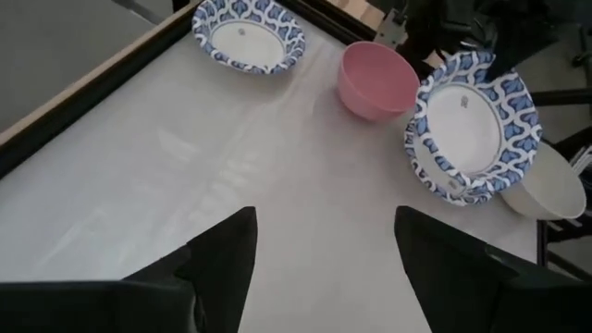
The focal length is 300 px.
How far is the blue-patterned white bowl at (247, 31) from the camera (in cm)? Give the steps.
Real span: about 18.1 cm
Opposite edges: (195, 37), (303, 37)
Apparent span = 303 - 195 = 108 px
Distance from the camera = focal length * real span / apparent span = 300 * 18.1 / 108 = 50.3 cm
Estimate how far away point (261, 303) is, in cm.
34.6
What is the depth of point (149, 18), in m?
1.543
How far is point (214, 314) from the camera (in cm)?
6.8
